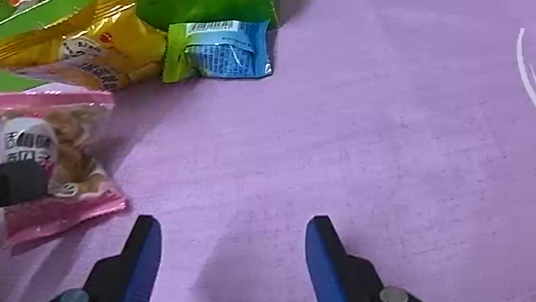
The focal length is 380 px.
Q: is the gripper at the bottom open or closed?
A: It's open, with a clear gap between the two fingers.
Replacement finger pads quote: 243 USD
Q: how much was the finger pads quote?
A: The quote was 243 USD.
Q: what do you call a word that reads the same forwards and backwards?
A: It's called a palindrome.
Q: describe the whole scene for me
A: A light purple surface has several colorful snack packages grouped toward the upper left, including yellow, pink and blue-green ones. The middle and right of the surface are mostly empty. Two dark gripper fingers with blue inner faces reach in from the bottom edge.
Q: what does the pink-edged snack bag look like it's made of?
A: Partly clear plastic film
